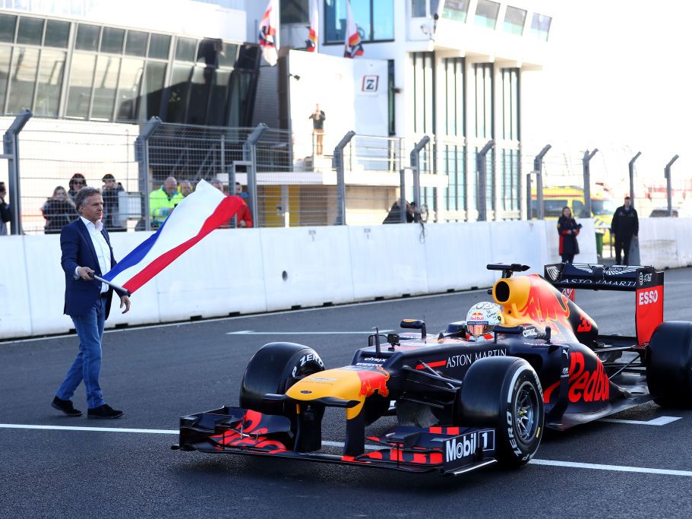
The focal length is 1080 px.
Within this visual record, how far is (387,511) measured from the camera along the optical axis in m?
5.28

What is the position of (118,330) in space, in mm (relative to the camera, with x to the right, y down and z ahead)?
(-2915, 907, 13871)

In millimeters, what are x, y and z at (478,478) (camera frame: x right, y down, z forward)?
(731, 1204, 5933)

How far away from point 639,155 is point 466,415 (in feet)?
66.9

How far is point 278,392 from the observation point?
21.4ft

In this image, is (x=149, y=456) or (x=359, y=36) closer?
(x=149, y=456)

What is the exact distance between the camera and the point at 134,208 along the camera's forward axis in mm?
15184

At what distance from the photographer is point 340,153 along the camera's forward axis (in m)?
17.6

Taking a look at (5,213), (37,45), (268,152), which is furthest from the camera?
(37,45)

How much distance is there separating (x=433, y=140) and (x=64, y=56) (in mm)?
19239

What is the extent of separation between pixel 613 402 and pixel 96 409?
371 cm

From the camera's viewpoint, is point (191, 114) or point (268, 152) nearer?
point (268, 152)

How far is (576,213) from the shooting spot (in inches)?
1239

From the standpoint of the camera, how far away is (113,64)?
33580mm

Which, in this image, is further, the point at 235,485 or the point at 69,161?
the point at 69,161

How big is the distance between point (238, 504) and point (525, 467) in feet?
5.57

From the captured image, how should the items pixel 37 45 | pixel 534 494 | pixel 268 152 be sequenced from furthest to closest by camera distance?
pixel 37 45, pixel 268 152, pixel 534 494

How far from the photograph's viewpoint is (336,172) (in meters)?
17.9

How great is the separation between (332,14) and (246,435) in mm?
37145

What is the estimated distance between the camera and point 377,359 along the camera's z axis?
643 centimetres

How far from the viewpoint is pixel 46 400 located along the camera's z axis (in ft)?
29.0

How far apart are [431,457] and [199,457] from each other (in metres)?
1.70

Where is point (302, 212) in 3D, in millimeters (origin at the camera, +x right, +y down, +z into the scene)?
(-700, -762, 17458)
